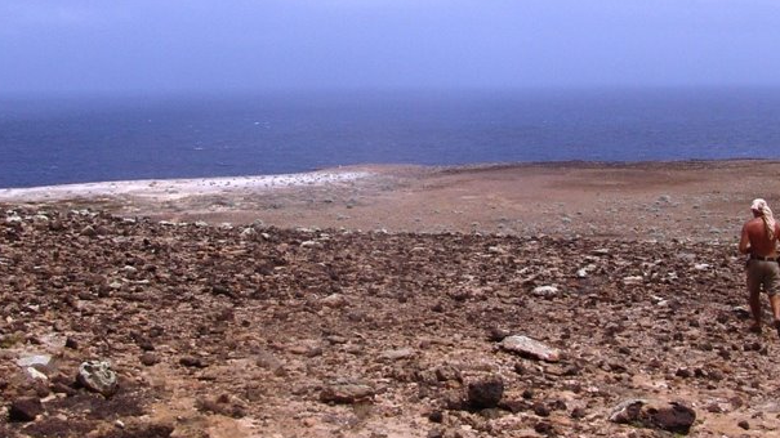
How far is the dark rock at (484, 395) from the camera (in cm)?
728.9
